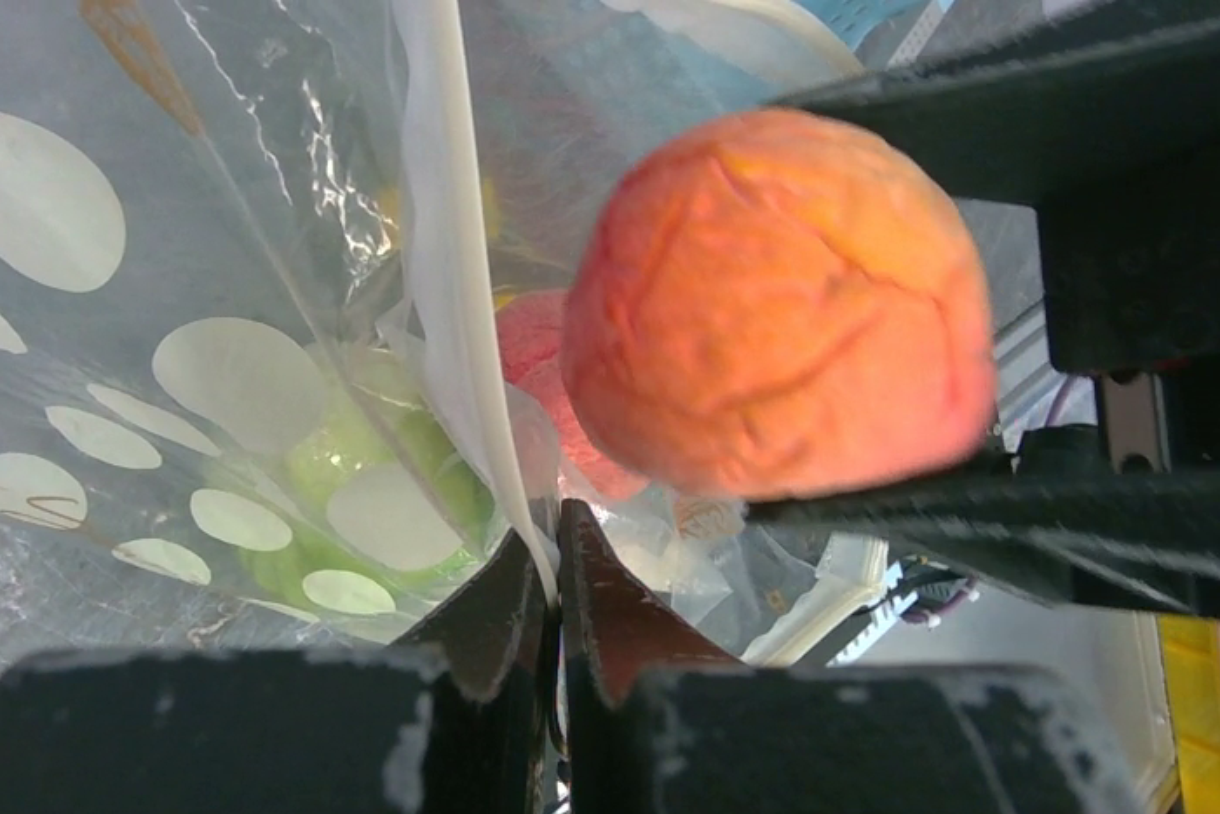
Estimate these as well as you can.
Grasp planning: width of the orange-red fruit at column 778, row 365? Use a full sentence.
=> Edge to edge, the orange-red fruit at column 778, row 365 spans 6.5cm.
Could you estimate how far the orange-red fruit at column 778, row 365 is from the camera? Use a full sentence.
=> The orange-red fruit at column 778, row 365 sits 10.9cm from the camera.
